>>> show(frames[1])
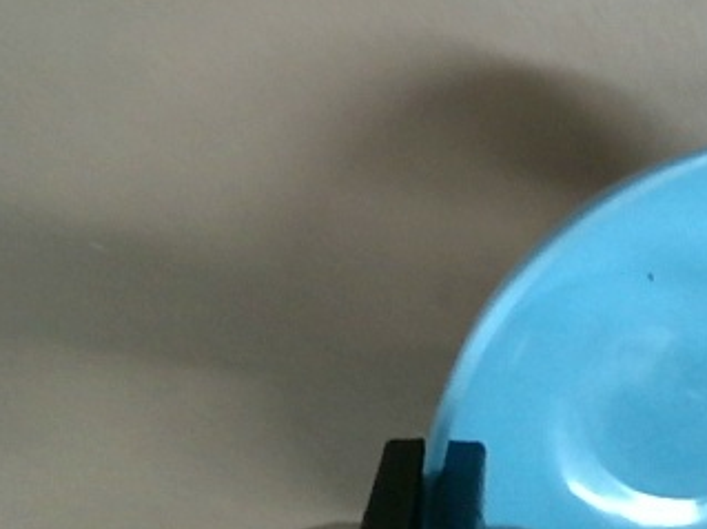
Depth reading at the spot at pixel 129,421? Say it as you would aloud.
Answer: Twenty-four centimetres
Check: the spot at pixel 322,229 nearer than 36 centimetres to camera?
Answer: Yes
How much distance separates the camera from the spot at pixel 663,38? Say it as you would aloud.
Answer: Twenty-one centimetres
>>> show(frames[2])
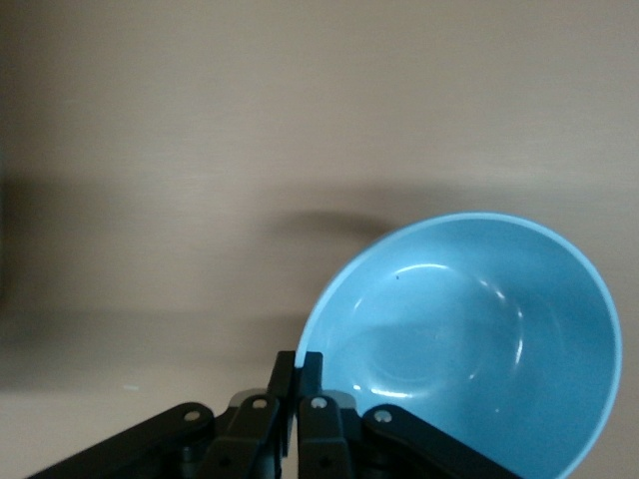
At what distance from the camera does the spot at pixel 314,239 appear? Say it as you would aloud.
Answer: Twenty-two centimetres
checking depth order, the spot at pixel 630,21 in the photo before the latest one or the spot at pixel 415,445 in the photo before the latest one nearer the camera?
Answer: The spot at pixel 415,445 in the photo before the latest one
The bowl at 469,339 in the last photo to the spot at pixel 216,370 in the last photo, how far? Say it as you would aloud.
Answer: Fourteen centimetres
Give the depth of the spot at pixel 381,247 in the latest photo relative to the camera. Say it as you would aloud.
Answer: Fifteen centimetres
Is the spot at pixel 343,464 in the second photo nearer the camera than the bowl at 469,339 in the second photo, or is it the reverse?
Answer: The spot at pixel 343,464 in the second photo
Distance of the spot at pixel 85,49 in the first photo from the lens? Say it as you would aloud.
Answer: Twenty centimetres
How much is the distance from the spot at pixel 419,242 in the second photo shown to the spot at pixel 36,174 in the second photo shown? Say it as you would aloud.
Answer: Twenty-one centimetres
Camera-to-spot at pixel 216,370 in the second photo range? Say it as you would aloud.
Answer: Twenty-three centimetres
